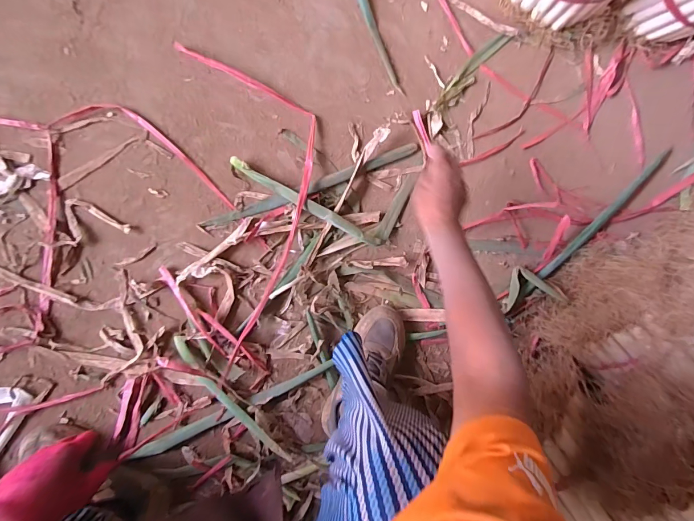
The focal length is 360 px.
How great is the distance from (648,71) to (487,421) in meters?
0.820

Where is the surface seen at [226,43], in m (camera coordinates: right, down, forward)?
(-0.203, -0.366, 0.605)

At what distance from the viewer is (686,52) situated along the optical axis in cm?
70.4

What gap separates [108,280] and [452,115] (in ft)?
2.228

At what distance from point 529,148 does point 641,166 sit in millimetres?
241

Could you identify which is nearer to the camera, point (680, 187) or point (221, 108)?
point (221, 108)

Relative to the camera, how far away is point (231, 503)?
0.439 metres

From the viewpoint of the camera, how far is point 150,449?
0.622 meters

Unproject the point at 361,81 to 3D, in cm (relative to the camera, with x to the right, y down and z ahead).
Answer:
(2.6, -32.1, 64.4)

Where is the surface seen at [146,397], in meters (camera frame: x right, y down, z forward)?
(-0.350, 0.239, 0.627)

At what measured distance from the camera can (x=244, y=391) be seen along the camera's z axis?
64.9cm

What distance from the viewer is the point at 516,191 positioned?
702 mm

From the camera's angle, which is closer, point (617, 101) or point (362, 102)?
point (362, 102)

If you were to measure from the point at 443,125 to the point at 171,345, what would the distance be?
631mm

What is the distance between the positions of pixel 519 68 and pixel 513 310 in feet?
1.513

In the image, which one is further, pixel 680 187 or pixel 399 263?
pixel 680 187

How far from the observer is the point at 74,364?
0.611 metres

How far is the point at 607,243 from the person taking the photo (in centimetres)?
70.6

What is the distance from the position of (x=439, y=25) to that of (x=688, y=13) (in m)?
0.417

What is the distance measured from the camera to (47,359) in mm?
601

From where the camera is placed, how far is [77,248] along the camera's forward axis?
1.944ft
